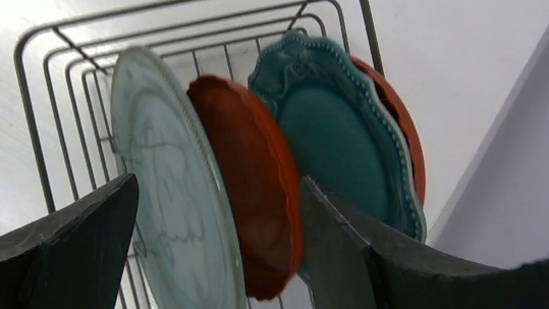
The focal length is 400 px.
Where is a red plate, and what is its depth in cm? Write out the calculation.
Position in the image: (256, 161)
Endpoints: (226, 80), (286, 282)
Size in pixels = √((286 − 226)² + (282 − 80)²) = 211 px
True size ≈ 14.3 cm
Distance = focal length × true size / size in pixels = 400 × 14.3 / 211 = 27.1 cm
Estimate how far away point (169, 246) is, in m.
0.294
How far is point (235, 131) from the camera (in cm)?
31.2
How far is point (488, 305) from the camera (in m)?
0.044
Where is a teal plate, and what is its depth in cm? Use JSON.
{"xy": [346, 141], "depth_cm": 27.1}
